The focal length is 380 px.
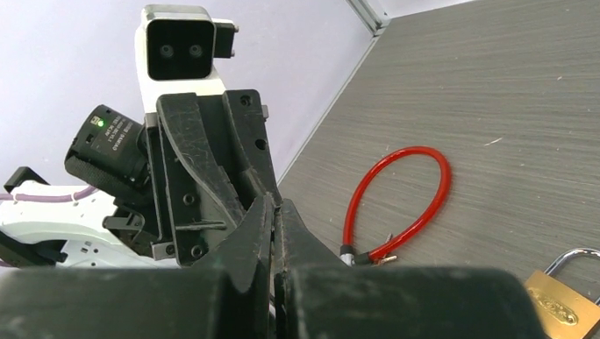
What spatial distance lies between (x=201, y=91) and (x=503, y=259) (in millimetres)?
399

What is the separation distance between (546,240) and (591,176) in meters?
0.090

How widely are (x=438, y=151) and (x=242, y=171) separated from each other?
47.6cm

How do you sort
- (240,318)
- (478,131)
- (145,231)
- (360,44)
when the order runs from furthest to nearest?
(360,44), (478,131), (145,231), (240,318)

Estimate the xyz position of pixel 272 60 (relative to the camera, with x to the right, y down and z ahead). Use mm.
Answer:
(-68, -264, 913)

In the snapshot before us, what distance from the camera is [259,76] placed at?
90.1 centimetres

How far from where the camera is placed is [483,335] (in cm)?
3.2

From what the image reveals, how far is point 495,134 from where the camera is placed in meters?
0.559

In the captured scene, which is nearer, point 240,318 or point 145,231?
point 240,318

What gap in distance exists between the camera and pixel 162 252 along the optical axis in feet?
0.715

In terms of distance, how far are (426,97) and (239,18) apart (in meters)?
0.449

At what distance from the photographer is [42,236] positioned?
416 mm

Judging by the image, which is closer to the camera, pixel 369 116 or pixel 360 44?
pixel 369 116

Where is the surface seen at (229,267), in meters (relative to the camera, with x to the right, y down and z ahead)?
(-0.015, 0.021, 0.080)

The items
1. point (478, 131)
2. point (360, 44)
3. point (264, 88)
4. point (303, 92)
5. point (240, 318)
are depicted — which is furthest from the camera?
point (360, 44)

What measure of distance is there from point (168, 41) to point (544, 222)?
1.453 ft

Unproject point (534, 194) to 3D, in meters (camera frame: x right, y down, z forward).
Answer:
(0.284, 0.030, 0.472)

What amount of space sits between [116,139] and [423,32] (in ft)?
2.429

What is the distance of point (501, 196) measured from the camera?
1.636 feet

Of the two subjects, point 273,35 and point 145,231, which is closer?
point 145,231

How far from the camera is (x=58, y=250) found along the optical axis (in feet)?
1.551

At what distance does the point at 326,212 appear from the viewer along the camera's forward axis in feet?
2.320

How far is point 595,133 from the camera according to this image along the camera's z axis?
1.526 feet
